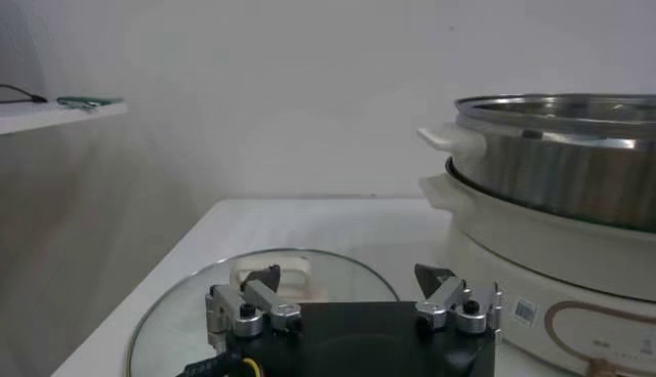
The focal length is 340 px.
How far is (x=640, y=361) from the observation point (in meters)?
0.254

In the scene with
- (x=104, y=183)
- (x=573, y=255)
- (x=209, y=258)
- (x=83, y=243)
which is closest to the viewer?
(x=573, y=255)

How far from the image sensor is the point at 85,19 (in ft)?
2.001

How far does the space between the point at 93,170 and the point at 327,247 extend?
21.59 inches

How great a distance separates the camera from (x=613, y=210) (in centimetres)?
23.1

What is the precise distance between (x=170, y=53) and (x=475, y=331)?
67.9cm

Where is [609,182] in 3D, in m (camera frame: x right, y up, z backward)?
(0.190, 0.006, -0.227)

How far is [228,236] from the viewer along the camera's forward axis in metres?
0.554

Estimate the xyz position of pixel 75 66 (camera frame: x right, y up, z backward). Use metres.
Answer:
(-0.490, 0.240, -0.637)

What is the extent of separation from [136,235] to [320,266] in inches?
20.35

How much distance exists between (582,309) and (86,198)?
0.871 m

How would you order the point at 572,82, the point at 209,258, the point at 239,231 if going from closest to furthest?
1. the point at 209,258
2. the point at 239,231
3. the point at 572,82

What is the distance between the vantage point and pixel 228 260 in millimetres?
485

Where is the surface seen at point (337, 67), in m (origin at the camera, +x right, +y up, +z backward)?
(0.012, 0.232, -0.626)

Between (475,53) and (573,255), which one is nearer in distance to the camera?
(573,255)

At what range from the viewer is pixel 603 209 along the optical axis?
235mm

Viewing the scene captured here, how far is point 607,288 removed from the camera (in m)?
0.251

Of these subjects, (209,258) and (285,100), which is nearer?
(209,258)

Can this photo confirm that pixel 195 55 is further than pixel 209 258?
Yes

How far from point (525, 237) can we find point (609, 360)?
110 mm

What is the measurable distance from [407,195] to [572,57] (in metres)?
0.389

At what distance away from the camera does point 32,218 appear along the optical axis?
0.746 m

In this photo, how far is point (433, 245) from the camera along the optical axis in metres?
0.516
